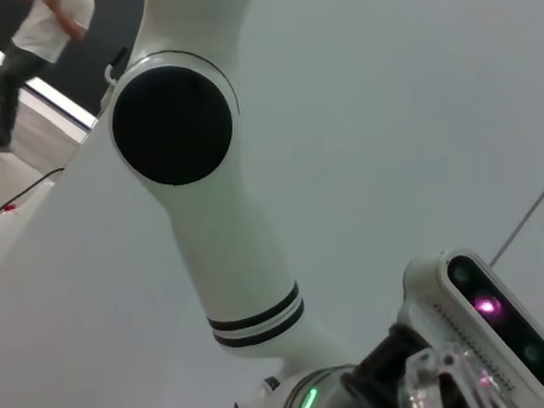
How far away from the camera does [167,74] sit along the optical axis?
36.1cm

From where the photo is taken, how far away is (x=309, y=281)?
2.180 ft

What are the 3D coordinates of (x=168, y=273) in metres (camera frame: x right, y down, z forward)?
(-0.092, 0.062, 0.671)

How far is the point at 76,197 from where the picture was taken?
66.8 cm

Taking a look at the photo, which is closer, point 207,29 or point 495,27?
point 207,29

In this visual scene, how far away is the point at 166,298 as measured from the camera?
67.4cm

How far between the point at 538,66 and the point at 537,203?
0.384 ft

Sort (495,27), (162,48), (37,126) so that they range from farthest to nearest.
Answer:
(37,126)
(495,27)
(162,48)

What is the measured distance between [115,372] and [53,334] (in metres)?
0.07

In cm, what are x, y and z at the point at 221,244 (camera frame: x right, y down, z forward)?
(-2.7, 2.1, 39.9)

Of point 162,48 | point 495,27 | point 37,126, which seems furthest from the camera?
point 37,126

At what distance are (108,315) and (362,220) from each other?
244 millimetres

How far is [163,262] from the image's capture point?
67.0 centimetres

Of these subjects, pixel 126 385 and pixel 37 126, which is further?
pixel 37 126

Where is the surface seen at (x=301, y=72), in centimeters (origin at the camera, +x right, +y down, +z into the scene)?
(2.5, -11.3, 64.2)

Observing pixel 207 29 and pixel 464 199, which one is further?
pixel 464 199

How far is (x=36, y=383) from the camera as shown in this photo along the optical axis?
694mm

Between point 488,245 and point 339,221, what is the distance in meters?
0.13

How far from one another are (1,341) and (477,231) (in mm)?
438

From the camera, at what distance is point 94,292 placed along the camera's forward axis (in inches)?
26.70

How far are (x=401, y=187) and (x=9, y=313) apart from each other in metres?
0.37

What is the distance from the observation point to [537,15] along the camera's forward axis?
0.62m

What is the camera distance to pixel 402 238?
0.66 m
